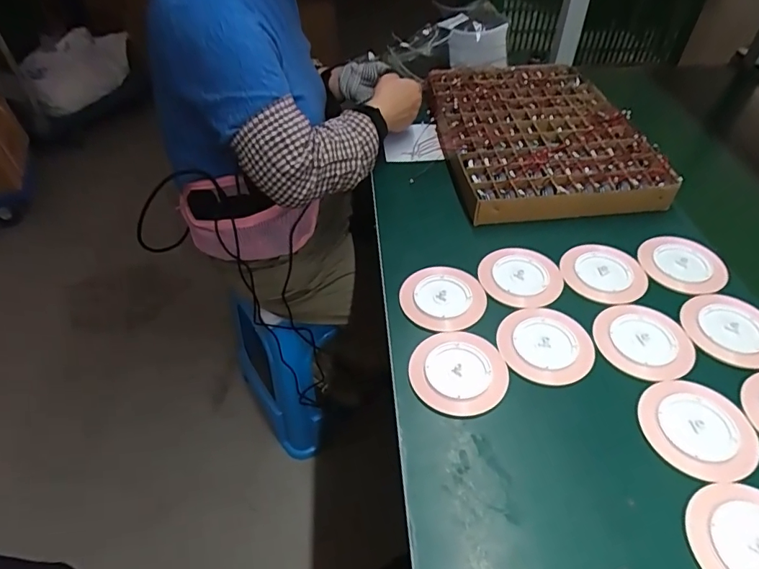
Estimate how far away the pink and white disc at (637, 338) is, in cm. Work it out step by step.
Opposite edges: (595, 318), (693, 366)
True size ~ 12.0 cm
Size in the image = sqrt((693 - 595)**2 + (366 - 318)**2) = 109 px
Focal length ~ 480 px
Depth = focal length * true size / size in the image = 480 * 12.0 / 109 = 52.8 cm
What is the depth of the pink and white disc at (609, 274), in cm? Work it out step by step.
Opposite edges: (560, 260), (647, 289)
True size ~ 11.5 cm
Size in the image = sqrt((647 - 560)**2 + (289 - 260)**2) = 92 px
Depth = focal length * true size / size in the image = 480 * 11.5 / 92 = 60.0 cm
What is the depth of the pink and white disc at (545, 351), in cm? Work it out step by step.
Opposite edges: (496, 347), (594, 347)
True size ~ 10.7 cm
Size in the image = 594 - 496 = 98 px
Depth = focal length * true size / size in the image = 480 * 10.7 / 98 = 52.4 cm
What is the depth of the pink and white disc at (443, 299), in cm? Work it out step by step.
Opposite edges: (398, 300), (487, 300)
True size ~ 10.7 cm
Size in the image = 487 - 398 = 89 px
Depth = focal length * true size / size in the image = 480 * 10.7 / 89 = 57.7 cm
